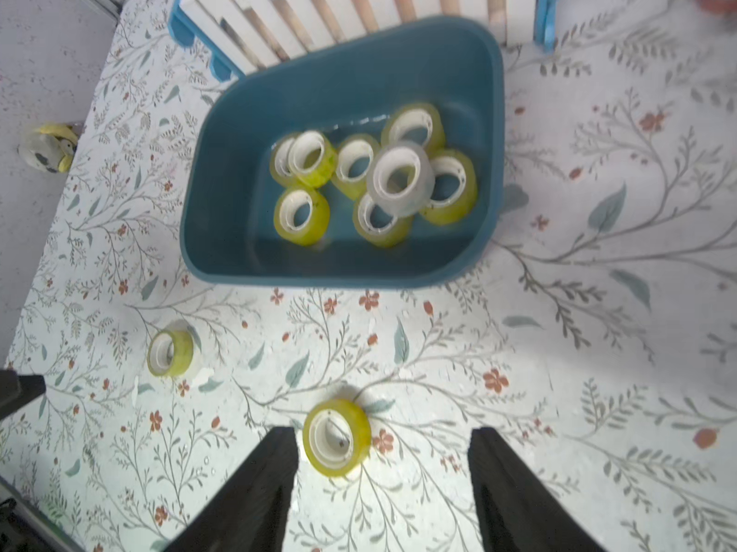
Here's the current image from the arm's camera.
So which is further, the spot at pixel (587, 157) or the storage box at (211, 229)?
storage box at (211, 229)
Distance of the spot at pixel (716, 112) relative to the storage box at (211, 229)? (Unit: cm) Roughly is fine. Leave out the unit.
36
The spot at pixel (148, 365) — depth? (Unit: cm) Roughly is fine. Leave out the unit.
32
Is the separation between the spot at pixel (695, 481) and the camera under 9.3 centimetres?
No
